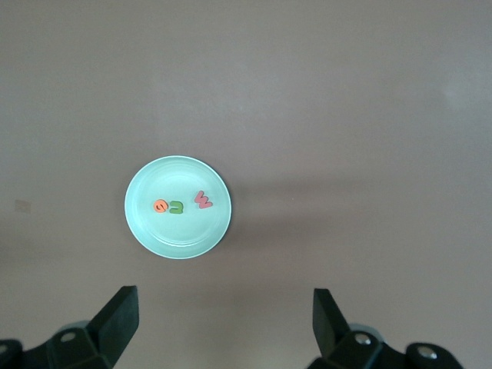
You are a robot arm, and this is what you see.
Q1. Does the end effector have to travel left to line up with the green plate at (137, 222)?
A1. Yes

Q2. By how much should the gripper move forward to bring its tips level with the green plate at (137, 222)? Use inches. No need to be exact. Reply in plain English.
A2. Moving straight along its axis, the tool tip reaches the level of the green plate at (137, 222) after 16 inches.

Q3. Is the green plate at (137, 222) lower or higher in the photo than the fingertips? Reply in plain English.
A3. The green plate at (137, 222) is higher in the photo.

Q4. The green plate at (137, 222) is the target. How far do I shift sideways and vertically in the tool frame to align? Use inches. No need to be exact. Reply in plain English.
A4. The sideways and vertical offset from the gripper's axis to the green plate at (137, 222) is 8 inches to the left and 2 inches down.

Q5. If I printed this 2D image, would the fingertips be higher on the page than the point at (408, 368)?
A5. Yes.

